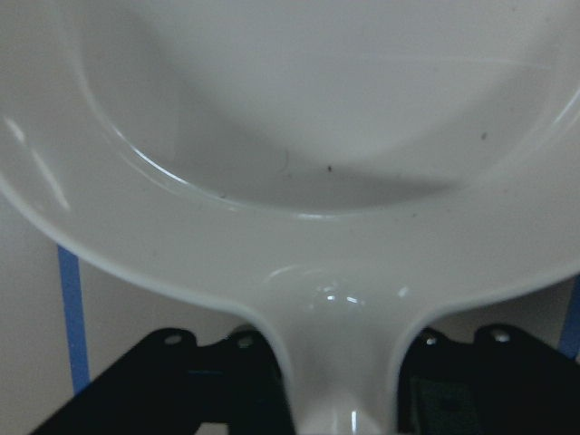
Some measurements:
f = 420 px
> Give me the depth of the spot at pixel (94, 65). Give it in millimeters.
154 mm
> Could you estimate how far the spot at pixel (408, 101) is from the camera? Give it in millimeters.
157 mm
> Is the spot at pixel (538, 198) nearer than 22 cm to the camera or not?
Yes
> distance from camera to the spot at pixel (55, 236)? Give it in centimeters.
13.1 cm
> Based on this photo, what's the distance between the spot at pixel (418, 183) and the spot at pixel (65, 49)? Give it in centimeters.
13.6 cm
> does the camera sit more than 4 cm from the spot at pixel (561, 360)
Yes
